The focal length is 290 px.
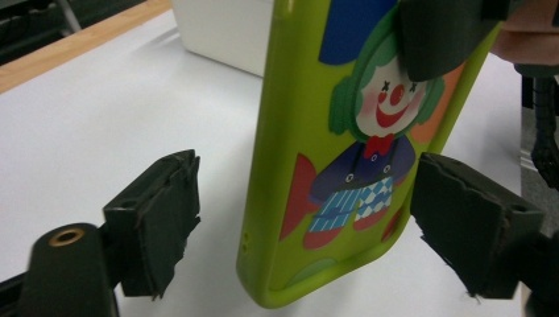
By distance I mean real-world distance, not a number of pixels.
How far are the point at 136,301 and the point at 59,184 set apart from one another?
0.416 feet

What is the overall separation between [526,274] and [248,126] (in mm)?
245

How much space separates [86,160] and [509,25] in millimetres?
306

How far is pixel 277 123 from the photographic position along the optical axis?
0.068 m

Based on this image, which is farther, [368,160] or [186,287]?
[186,287]

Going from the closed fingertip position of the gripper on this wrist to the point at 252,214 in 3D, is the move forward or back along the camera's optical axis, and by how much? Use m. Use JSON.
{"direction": "back", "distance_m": 0.030}

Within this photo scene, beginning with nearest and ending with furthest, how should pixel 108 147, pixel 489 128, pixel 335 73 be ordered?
pixel 335 73
pixel 108 147
pixel 489 128

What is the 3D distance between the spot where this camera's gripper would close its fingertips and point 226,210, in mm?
127

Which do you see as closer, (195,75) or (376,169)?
(376,169)

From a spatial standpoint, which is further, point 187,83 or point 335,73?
point 187,83

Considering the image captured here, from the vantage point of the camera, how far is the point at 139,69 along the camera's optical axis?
0.344m

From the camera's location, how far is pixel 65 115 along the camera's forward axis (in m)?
0.288

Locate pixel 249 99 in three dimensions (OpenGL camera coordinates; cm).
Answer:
(-3.3, 6.5, -31.5)

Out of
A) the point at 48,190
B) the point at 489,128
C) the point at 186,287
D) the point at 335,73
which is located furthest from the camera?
the point at 489,128

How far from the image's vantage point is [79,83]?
0.323 metres

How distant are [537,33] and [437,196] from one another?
99 mm

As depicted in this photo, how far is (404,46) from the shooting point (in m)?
0.073

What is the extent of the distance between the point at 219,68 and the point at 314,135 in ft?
1.013

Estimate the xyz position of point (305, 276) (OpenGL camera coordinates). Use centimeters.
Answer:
(1.0, -4.4, -10.7)

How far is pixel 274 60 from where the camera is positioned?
2.48 inches

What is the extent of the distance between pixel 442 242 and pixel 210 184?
0.190 metres

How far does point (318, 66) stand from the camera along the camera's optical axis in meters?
0.063

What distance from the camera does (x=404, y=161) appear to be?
10.1 centimetres

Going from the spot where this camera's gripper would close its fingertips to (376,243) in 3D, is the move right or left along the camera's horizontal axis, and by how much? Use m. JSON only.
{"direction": "right", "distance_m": 0.034}

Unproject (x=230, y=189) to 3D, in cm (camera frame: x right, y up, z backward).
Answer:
(-4.1, -2.5, -23.8)

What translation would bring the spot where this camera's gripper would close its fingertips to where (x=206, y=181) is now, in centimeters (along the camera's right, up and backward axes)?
(-7.1, -1.2, -12.9)

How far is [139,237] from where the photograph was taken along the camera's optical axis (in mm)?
64
